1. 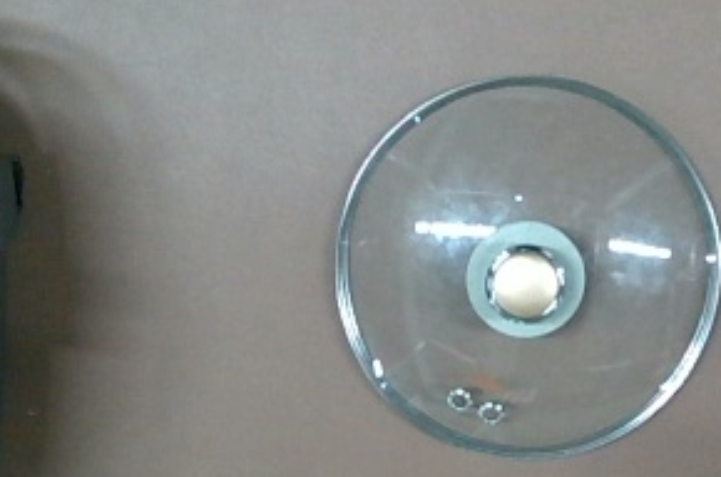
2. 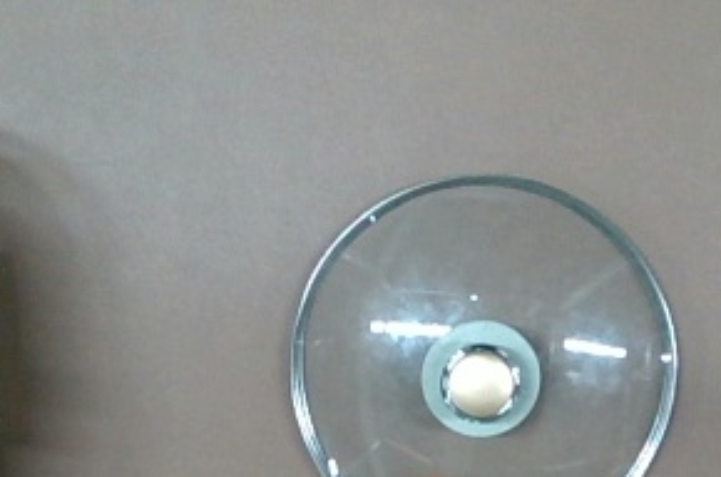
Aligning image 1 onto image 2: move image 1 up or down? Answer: Down.
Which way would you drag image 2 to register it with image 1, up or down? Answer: Up.
